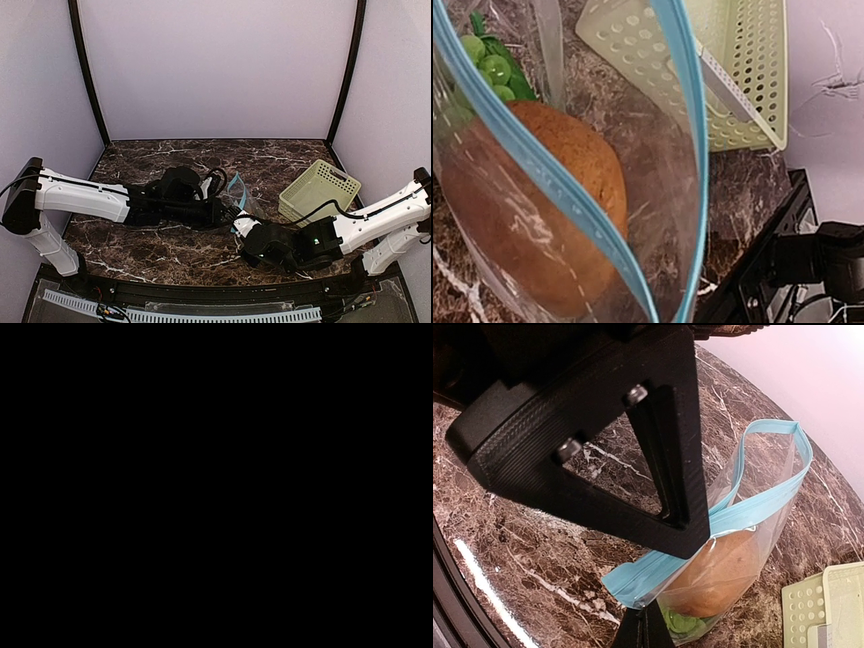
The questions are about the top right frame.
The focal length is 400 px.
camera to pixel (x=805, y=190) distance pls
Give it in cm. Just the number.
62.8
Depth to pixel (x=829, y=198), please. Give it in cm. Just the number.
63.9
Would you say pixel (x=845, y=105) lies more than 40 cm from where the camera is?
yes
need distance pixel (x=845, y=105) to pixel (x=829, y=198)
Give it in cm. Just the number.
17.1
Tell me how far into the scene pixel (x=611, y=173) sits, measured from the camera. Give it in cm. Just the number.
14.7
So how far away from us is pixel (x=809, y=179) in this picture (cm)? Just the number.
64.6
